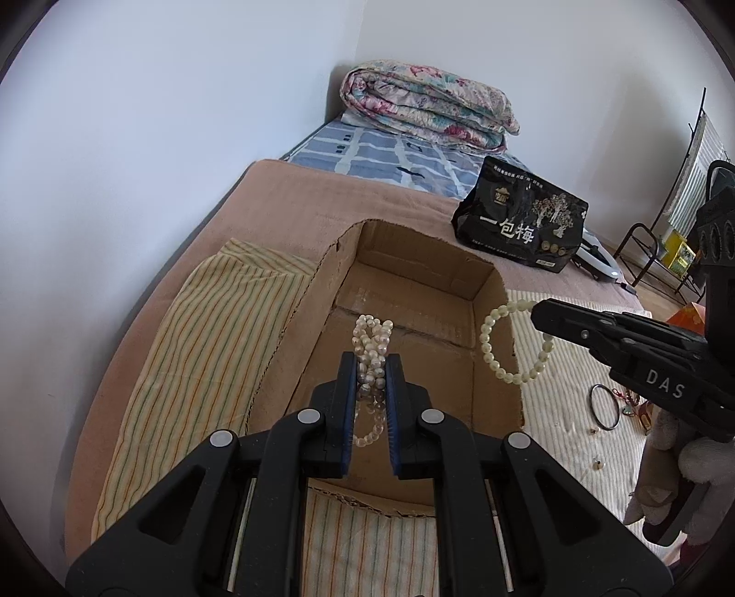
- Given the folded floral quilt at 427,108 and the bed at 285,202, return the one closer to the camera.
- the bed
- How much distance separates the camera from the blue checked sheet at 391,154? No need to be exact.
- 77 centimetres
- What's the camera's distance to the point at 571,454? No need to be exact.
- 20 centimetres
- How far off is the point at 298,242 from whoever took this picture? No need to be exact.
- 36 centimetres
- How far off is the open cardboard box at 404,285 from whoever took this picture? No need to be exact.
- 33 centimetres
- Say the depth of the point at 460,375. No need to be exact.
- 25 centimetres
